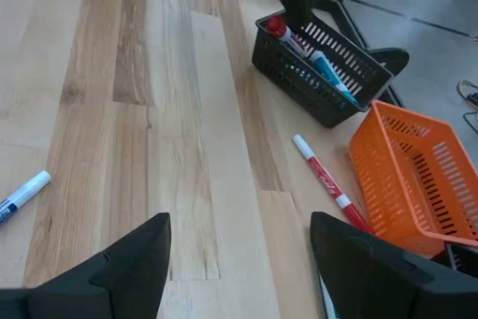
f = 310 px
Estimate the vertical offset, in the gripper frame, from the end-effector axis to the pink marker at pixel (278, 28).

Up by 8.5 cm

